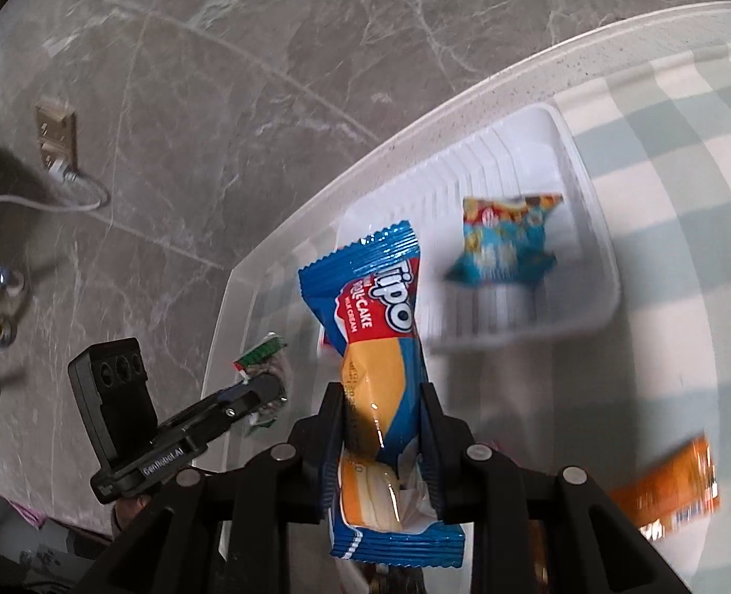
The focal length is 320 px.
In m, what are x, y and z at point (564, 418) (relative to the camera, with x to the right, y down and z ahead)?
(0.115, 0.070, 0.151)

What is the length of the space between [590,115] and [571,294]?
6.41 inches

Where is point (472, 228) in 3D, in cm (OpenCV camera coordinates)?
(6.6, -4.3, 19.0)

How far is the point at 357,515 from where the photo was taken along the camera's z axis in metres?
0.093

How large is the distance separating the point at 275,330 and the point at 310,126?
0.307 meters

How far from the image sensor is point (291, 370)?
0.408 meters

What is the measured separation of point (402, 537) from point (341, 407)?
0.170ft

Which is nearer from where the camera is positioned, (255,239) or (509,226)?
(509,226)

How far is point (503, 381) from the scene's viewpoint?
19.1 centimetres

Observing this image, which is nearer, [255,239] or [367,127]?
[367,127]

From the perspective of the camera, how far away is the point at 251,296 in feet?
2.097

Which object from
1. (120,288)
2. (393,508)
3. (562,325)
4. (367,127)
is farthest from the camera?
(120,288)

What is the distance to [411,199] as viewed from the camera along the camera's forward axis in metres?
0.329

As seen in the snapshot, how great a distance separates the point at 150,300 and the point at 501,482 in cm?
63.9

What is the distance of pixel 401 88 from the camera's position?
24.9 cm

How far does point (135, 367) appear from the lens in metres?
0.168

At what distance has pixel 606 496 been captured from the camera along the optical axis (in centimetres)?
4.8

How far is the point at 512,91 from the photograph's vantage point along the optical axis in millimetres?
213

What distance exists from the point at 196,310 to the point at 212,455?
0.281 m

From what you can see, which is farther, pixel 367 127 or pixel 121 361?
pixel 367 127

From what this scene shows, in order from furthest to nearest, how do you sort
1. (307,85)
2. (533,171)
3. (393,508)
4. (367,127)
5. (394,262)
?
(367,127), (307,85), (533,171), (394,262), (393,508)

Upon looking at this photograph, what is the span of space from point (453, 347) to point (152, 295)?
1.841 ft

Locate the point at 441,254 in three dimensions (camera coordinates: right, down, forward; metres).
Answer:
(0.066, -0.038, 0.275)
